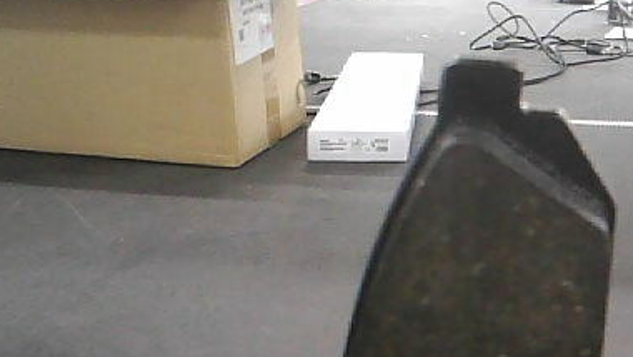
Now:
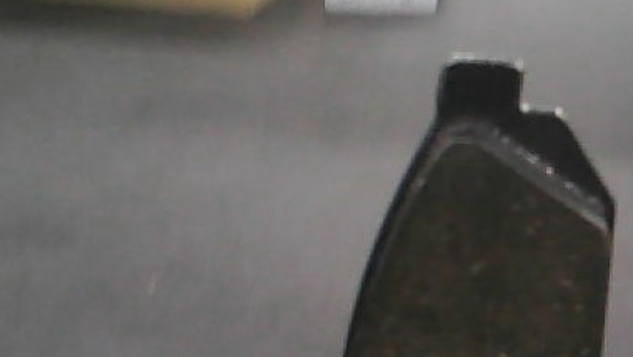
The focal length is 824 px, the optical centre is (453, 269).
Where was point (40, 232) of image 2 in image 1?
[42, 354]
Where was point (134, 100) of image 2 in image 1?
[130, 241]
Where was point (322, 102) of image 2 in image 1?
[304, 240]
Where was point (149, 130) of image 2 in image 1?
[144, 266]
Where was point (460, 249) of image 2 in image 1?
moved
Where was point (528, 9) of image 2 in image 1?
hidden
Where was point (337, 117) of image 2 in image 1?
[317, 253]
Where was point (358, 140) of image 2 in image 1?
[337, 272]
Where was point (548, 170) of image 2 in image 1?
moved
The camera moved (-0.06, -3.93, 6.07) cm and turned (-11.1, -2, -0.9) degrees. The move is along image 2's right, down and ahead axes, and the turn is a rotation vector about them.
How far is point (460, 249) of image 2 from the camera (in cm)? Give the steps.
Same point in image 1: it moved, so can't triangulate
Depth by eye: about 12.1 cm
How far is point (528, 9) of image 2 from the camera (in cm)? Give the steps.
Same point in image 1: hidden, so can't triangulate
Depth by eye: about 99.3 cm
